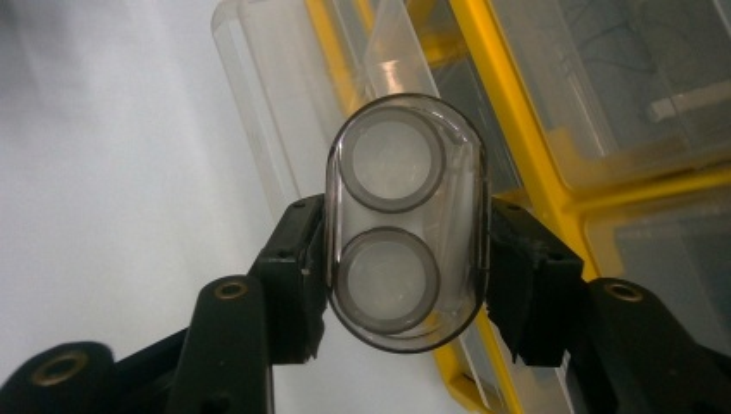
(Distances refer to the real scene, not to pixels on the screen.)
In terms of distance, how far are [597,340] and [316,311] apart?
5.3cm

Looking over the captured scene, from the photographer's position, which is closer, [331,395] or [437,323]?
[437,323]

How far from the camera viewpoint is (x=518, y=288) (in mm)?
74

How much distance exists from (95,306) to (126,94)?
0.179 metres

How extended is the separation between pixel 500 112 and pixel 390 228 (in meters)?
0.099

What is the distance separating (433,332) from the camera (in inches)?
3.06

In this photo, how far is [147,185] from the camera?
0.314m

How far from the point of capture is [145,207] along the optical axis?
31.1 centimetres

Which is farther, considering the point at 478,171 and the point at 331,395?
the point at 331,395

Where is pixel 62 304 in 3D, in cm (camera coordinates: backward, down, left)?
(-28.8, 7.6, 23.4)

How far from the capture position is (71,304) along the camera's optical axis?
0.950ft

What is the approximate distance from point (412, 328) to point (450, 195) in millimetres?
29

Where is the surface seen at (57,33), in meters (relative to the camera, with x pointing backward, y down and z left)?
(-0.319, -0.148, 0.263)

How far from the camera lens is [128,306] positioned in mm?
297

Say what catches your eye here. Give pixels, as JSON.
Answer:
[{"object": "small clear oval case", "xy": [406, 225]}]

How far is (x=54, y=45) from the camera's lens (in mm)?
317

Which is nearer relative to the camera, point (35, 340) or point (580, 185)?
point (580, 185)

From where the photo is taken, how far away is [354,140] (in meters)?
0.078
